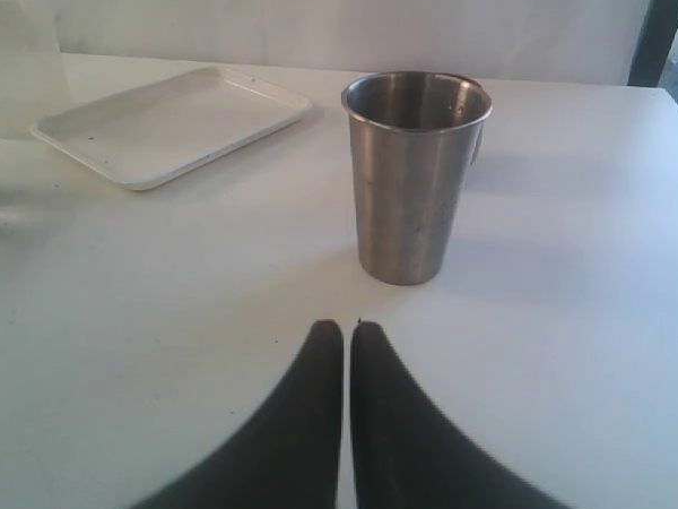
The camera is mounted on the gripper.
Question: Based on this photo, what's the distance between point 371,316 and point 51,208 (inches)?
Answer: 11.0

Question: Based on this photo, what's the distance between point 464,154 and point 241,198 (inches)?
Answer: 8.6

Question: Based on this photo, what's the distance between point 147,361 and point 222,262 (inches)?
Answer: 3.7

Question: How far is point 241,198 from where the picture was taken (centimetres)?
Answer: 46.4

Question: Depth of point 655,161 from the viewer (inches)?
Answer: 20.5

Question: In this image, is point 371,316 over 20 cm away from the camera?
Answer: Yes

